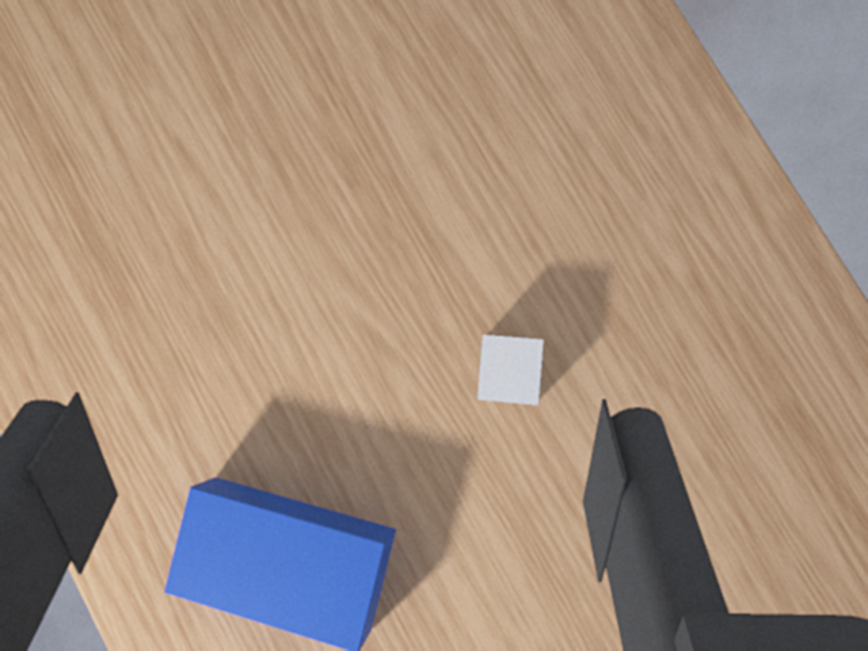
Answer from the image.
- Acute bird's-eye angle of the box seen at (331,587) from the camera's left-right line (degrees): 14
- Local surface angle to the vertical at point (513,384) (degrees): 90
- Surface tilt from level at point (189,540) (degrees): 0
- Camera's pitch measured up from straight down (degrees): 8
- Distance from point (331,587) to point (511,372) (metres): 0.169
